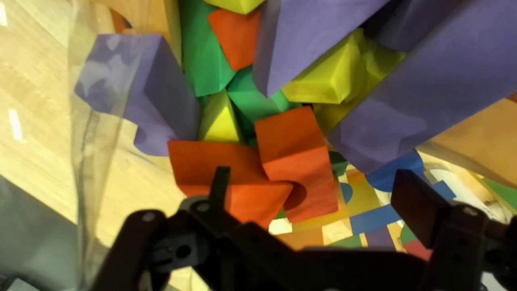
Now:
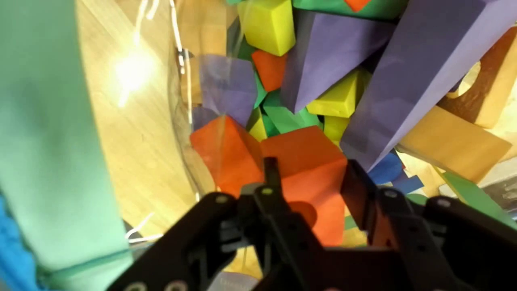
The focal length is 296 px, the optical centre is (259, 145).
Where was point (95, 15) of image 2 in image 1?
[43, 24]
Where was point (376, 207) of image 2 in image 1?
on the gripper
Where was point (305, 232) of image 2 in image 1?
on the gripper
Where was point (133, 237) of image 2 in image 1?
hidden
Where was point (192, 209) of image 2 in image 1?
on the gripper
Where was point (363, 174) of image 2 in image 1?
on the gripper
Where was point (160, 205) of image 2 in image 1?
hidden
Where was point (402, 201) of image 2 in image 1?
on the gripper
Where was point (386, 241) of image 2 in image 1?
on the gripper
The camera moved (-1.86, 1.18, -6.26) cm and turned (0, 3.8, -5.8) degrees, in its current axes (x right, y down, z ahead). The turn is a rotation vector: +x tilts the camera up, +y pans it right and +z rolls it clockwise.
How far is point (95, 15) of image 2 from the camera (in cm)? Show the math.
Match in image 1: (43, 24)
Lens distortion: small
With the camera's turn undone = (43, 24) rotated by (0, -3.8, 5.8) degrees = (26, -6)
Parallax in x = 26 - 95 = -69 px
Pixels from centre = 26 - 259 = -233 px
Depth = (focal length * move right - pixels from centre * move ahead) / parallax = (296 * (-1.86) - (-233) * (-6.26)) / (-69) = (-550.56 - 1458.58) / (-69) = -2009.14 / (-69) = 29.1 cm
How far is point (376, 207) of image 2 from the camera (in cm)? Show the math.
Match in image 1: it moves with the camera, so can't triangulate
Depth: about 12.1 cm
